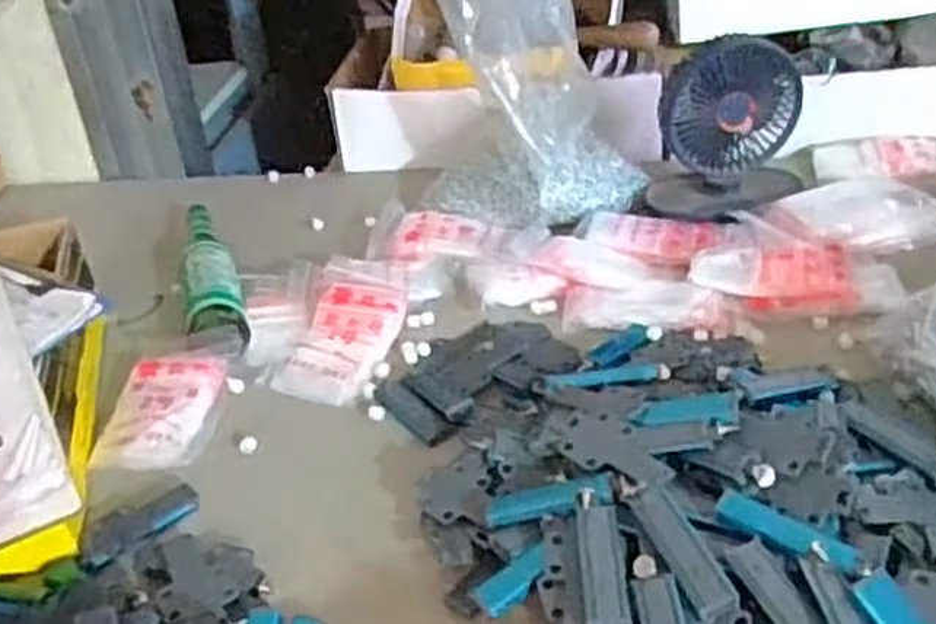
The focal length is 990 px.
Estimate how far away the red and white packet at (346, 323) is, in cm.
80.1
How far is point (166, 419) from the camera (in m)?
0.728
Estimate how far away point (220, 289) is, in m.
0.846
